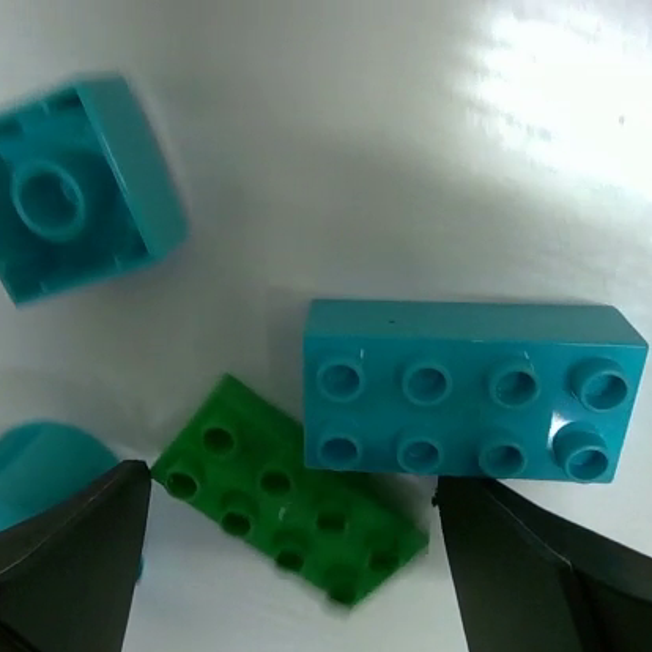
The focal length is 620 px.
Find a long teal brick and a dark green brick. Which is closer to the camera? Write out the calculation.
Long teal brick: pixel (474, 389), depth ≈ 11.7 cm
Dark green brick: pixel (290, 512), depth ≈ 14.8 cm
Depths: 11.7 < 14.8
Answer: long teal brick
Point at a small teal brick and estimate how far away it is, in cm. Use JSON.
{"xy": [57, 186], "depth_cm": 11.0}
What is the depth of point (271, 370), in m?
0.142
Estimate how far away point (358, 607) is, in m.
0.174
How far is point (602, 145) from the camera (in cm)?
11.2
